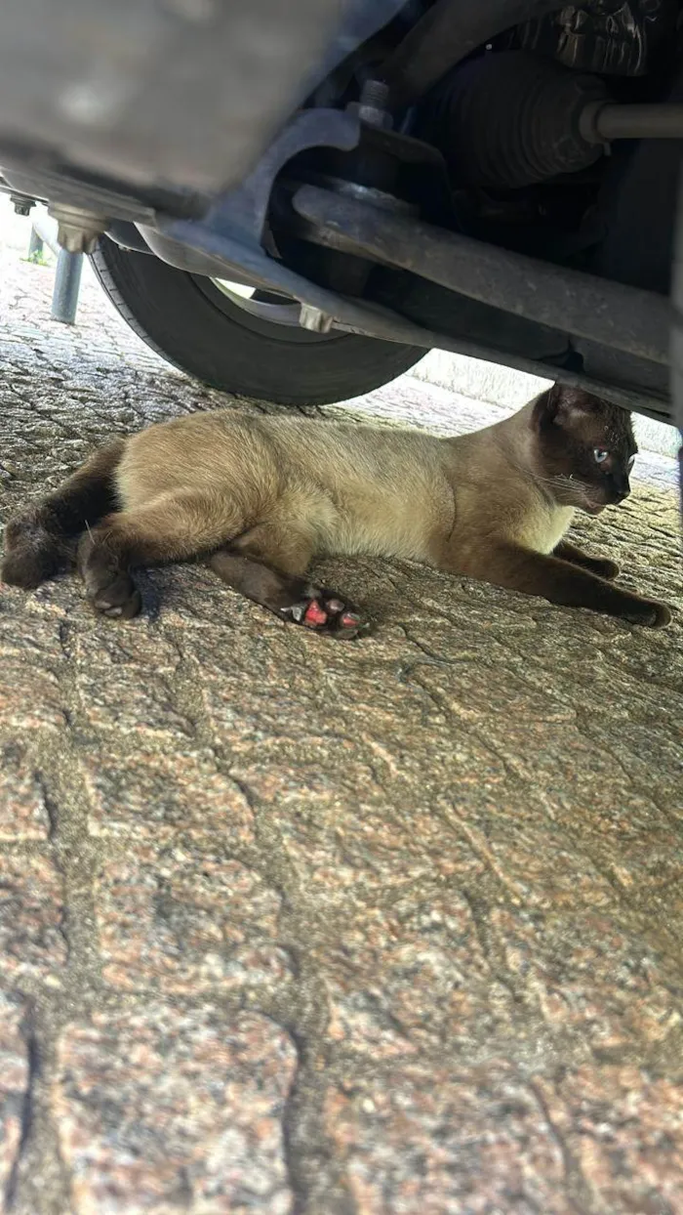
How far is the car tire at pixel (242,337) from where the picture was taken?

Close to 2.29 m.

